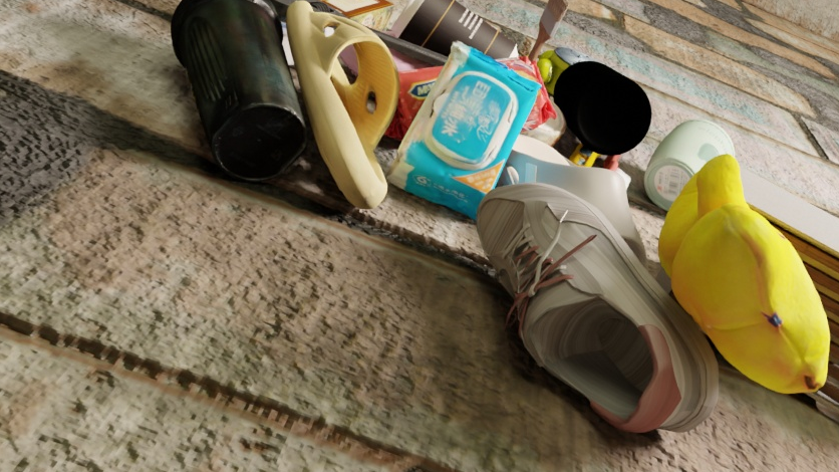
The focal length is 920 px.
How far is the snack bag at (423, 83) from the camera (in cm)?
89.3
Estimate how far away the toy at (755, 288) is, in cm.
63.9
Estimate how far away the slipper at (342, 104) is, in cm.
79.4
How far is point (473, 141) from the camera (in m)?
0.774
